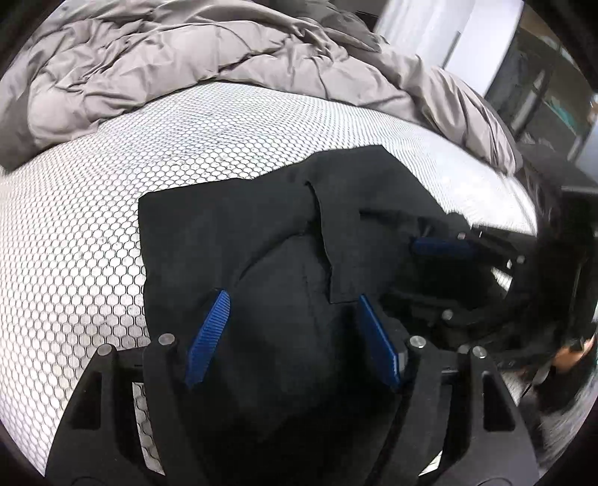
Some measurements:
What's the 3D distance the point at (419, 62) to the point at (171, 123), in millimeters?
706 mm.
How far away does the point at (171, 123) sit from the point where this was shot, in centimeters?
28.7 cm.
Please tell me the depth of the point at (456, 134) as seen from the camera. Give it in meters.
0.561 m.
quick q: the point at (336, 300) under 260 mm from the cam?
Yes.
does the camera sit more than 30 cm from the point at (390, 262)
No.
